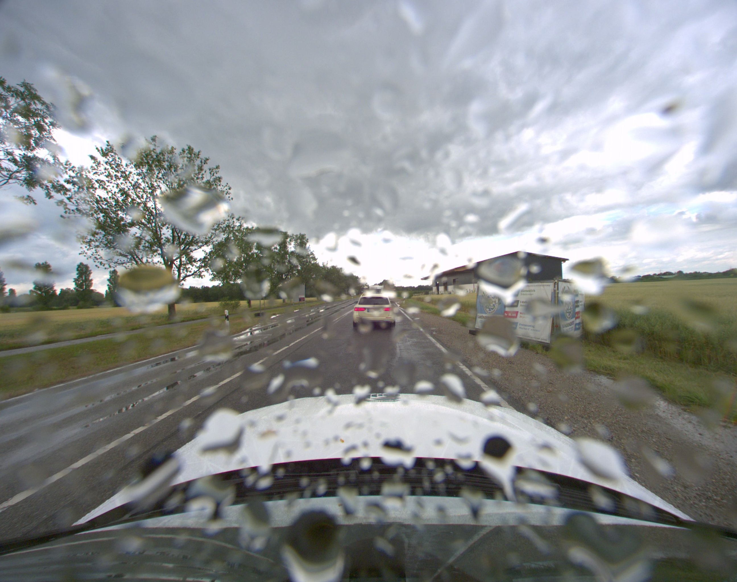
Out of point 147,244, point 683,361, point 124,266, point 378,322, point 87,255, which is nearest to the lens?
point 683,361

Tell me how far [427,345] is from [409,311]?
13.7m

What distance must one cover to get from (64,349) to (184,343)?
4346 millimetres

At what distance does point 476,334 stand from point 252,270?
31.1 m

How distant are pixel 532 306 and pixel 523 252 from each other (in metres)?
69.8

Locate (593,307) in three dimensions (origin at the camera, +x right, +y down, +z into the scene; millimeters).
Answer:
(8140, 651, 10200)

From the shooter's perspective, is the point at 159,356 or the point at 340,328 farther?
the point at 340,328

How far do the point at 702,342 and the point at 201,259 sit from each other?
86.4 ft

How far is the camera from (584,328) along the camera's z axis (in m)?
9.07

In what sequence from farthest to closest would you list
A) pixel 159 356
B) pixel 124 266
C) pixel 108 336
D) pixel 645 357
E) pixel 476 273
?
pixel 476 273
pixel 124 266
pixel 108 336
pixel 159 356
pixel 645 357

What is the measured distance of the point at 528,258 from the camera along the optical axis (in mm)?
68894

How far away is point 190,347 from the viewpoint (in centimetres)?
886

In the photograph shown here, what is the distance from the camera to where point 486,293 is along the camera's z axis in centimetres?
1024

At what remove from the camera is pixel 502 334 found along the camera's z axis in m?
9.33

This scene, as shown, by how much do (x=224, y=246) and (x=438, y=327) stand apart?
17.5 meters

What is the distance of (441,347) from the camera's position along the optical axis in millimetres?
7558

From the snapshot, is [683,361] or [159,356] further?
[159,356]

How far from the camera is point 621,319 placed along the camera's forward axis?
7761mm

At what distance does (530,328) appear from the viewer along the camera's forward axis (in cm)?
821

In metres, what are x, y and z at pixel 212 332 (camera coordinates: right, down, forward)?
(-7.87, 2.06, 13.49)

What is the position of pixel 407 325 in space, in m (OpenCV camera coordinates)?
(1.48, 1.58, 12.17)

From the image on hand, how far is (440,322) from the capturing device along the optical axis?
1420 centimetres

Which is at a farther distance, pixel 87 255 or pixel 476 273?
pixel 476 273
